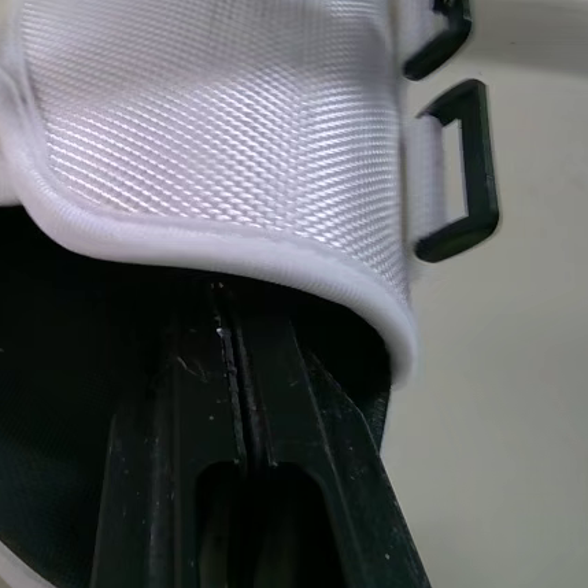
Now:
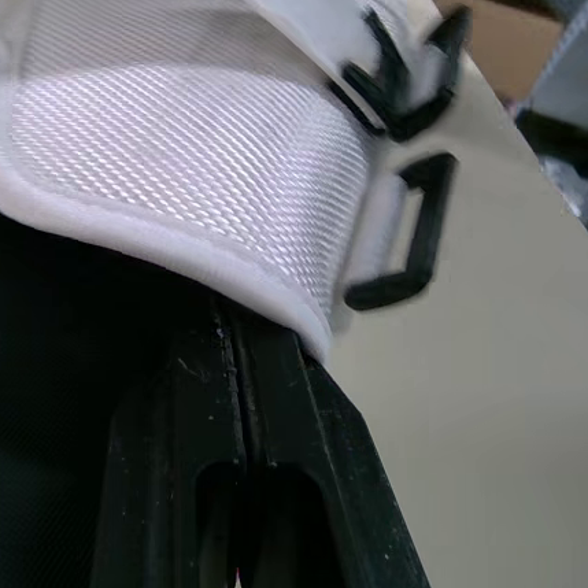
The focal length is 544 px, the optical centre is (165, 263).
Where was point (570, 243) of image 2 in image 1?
out of view
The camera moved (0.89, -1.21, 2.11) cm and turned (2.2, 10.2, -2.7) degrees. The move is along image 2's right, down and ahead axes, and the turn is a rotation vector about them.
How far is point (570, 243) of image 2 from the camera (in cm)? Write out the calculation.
In image 1: out of view, so can't triangulate
Depth by eye ≈ 19.9 cm
